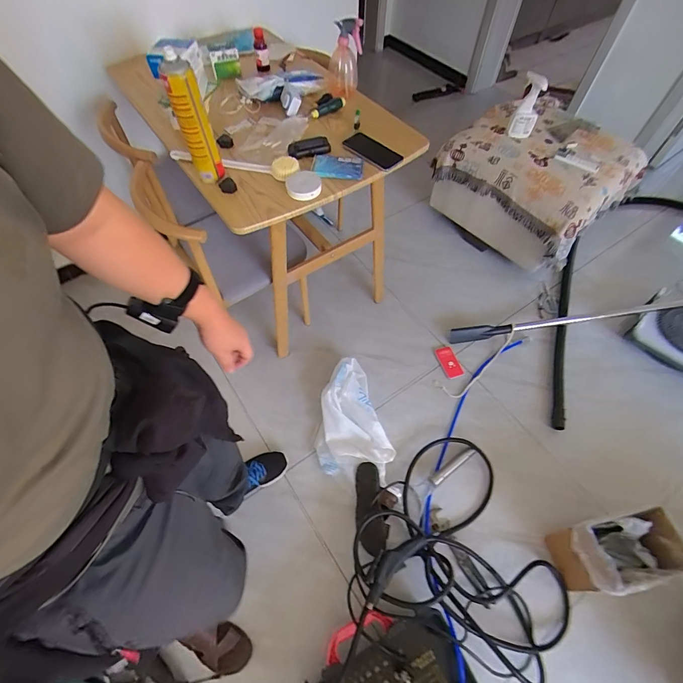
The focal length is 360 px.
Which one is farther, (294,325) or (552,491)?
(294,325)

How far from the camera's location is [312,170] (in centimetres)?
91.3

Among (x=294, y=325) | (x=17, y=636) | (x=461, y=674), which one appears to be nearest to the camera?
(x=17, y=636)

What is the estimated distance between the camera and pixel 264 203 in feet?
2.798

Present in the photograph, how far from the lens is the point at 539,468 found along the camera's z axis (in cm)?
123.0

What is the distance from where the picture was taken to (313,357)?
1.425 meters

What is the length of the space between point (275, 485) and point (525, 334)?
110.7 centimetres

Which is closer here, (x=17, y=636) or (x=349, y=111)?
(x=17, y=636)

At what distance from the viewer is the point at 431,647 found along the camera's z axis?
90.0 centimetres

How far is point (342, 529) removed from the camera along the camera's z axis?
111.6 cm

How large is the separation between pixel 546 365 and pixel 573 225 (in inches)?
21.17

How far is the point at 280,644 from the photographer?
975 millimetres

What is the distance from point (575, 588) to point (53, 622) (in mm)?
1188

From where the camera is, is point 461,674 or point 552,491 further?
point 552,491

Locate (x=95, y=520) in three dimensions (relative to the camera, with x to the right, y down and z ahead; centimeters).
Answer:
(-23.5, 17.1, 34.6)

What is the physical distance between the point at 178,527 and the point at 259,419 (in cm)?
77.1

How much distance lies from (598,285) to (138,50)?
191.1 centimetres

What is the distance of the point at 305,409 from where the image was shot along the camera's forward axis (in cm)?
133.2

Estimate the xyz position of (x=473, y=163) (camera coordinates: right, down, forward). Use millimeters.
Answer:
(538, -727, 1479)

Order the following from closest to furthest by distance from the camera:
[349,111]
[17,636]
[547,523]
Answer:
[17,636] < [349,111] < [547,523]

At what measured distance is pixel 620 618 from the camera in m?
1.041

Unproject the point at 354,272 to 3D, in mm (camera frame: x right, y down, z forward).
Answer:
(57, -309, 1616)

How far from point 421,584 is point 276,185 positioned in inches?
45.11
